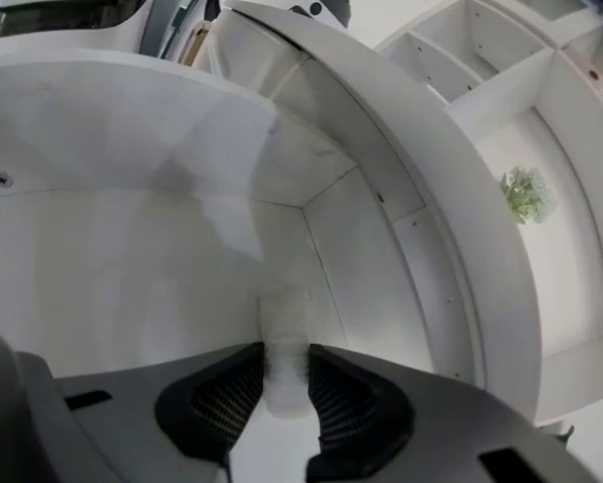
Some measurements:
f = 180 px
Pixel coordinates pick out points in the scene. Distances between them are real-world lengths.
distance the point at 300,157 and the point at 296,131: approximately 2.4 cm
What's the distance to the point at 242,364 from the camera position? approximately 7.4 cm
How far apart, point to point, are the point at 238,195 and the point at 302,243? approximately 7.6 cm
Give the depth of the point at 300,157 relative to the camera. approximately 12.9 cm
